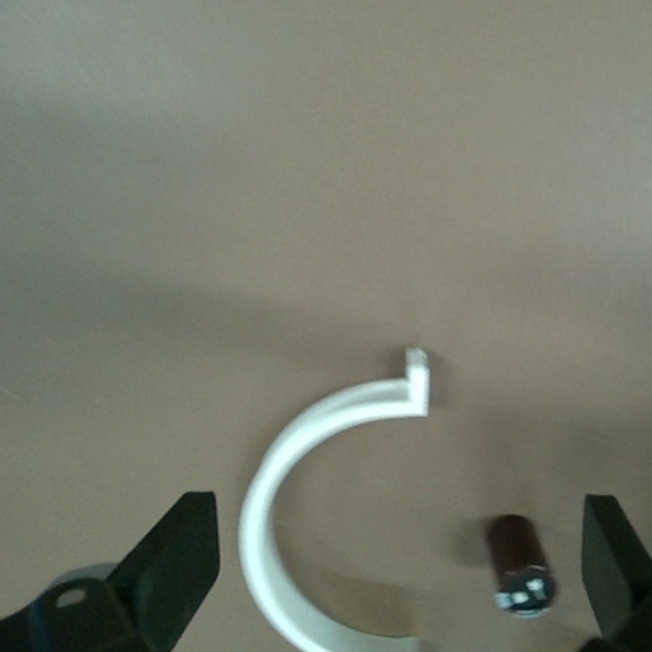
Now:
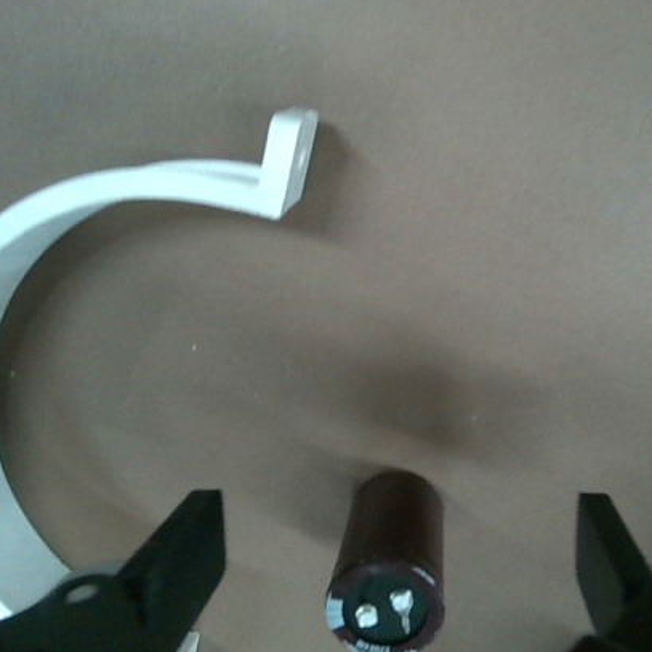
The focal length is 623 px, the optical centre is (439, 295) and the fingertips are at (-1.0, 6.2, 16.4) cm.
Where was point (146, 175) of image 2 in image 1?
[349, 410]
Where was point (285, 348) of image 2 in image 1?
[430, 469]
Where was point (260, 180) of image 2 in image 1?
[409, 397]
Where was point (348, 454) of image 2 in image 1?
[477, 515]
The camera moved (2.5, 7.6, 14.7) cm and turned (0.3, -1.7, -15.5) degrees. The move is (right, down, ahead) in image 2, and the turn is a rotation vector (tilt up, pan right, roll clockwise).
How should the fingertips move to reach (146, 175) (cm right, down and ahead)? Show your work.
In image 1: (349, 410)
Lens distortion: small
Corrected for the turn = (349, 410) rotated by (-0.3, 1.7, 15.5) degrees = (340, 387)
Parallax in y = 387 - 175 = 212 px
Pixels from centre = 387 - 295 = 92 px
Depth = (focal length * move down - pixels from centre * move ahead) / parallax = (623 * 7.6 - 92 * 14.7) / 212 = (4734.8 - 1352.4) / 212 = 3382.4 / 212 = 16.0 cm
Right of the camera = (x - centre x) * depth / focal length = (146 - 439) * 16.0 / 623 = -7.5 cm
Down from the camera = (y - centre y) * depth / focal length = (175 - 295) * 16.0 / 623 = -3.1 cm
Offset = (right, down, depth) - fingertips = (-7.5, -3.1, 16.0) - (-1.0, 6.2, 16.4) = (-6.5, -9.3, -0.4) cm
Would the fingertips close on that exact spot? no
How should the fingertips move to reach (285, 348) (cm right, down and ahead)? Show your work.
In image 1: (430, 469)
Lens distortion: small
Corrected for the turn = (430, 469) rotated by (-0.3, 1.7, 15.5) degrees = (402, 466)
Parallax in y = 466 - 348 = 118 px
Pixels from centre = 466 - 295 = 171 px
Depth = (focal length * move down - pixels from centre * move ahead) / parallax = (623 * 7.6 - 171 * 14.7) / 118 = (4734.8 - 2513.7) / 118 = 2221.1 / 118 = 18.8 cm
Right of the camera = (x - centre x) * depth / focal length = (285 - 439) * 18.8 / 623 = -4.6 cm
Down from the camera = (y - centre y) * depth / focal length = (348 - 295) * 18.8 / 623 = 1.6 cm
Offset = (right, down, depth) - fingertips = (-4.6, 1.6, 18.8) - (-1.0, 6.2, 16.4) = (-3.6, -4.6, 2.4) cm
Would the fingertips close on that exact spot? no
